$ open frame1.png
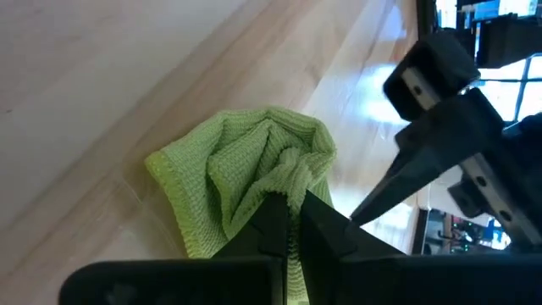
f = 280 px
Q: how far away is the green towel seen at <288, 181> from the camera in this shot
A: 9.7 cm
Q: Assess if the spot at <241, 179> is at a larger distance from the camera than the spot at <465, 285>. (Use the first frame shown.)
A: Yes
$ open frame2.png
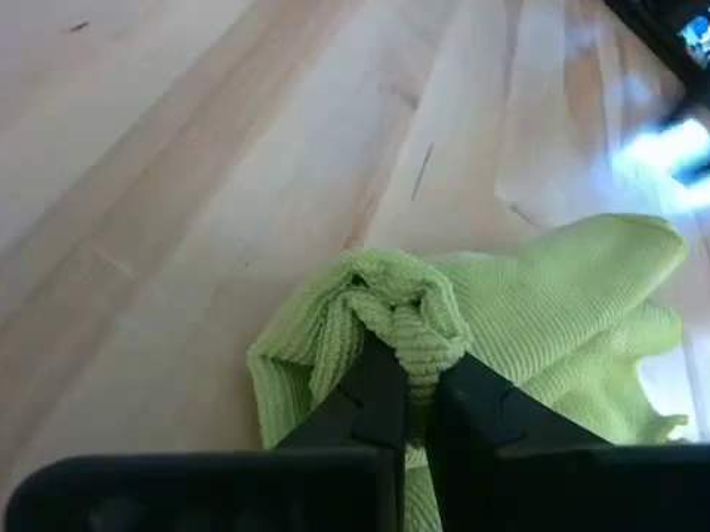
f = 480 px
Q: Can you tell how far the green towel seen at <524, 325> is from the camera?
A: 13.0 cm
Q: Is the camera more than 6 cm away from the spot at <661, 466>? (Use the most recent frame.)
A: No
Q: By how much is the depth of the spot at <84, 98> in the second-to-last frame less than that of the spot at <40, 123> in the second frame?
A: 4.1 cm
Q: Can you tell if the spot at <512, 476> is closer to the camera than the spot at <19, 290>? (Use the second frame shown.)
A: Yes
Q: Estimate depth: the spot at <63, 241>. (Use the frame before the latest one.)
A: 6.0 cm
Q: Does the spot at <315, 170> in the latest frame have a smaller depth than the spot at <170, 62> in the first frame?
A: No
